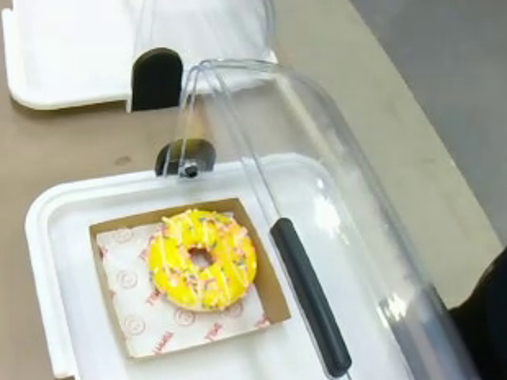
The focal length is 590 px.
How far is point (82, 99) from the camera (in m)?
0.581
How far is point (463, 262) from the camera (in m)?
1.778
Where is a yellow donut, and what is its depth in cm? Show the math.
Location: (210, 289)
Edge pixels: (148, 260), (255, 260)
Span in the image = 255 - 148 = 107 px
Physical span ~ 9.2 cm
Distance = focal length * physical span / span in the image = 590 * 9.2 / 107 = 50.7 cm
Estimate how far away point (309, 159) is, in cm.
41.9
